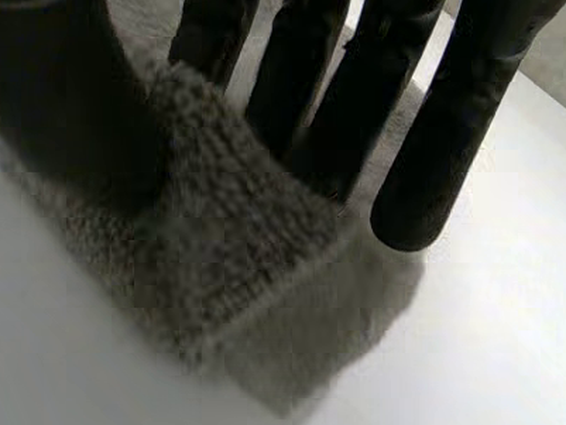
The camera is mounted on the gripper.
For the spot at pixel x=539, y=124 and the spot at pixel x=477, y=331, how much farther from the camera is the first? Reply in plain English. Estimated 22.0 centimeters.
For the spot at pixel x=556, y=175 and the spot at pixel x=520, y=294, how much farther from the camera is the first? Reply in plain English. Estimated 12.9 centimeters.
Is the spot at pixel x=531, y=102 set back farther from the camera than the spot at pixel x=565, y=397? Yes.
